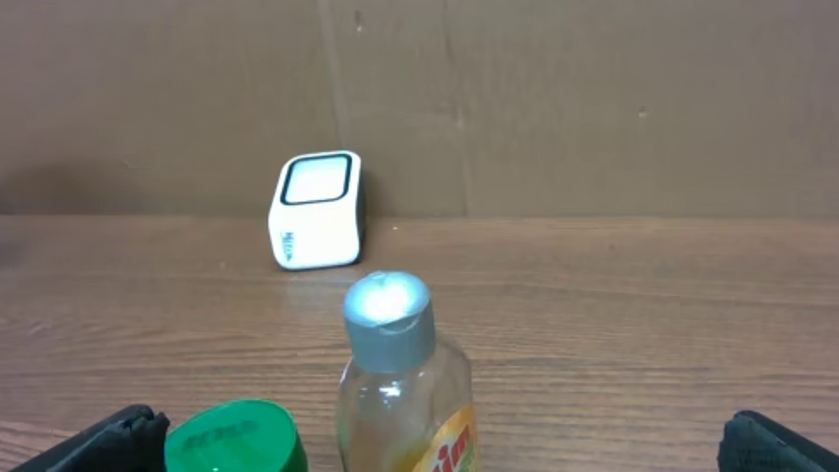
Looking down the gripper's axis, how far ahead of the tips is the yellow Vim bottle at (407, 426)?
I'd say 0.075 m.

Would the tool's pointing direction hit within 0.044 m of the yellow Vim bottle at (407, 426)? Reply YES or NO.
NO

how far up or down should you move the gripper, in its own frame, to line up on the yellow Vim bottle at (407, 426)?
Move 0.070 m down.

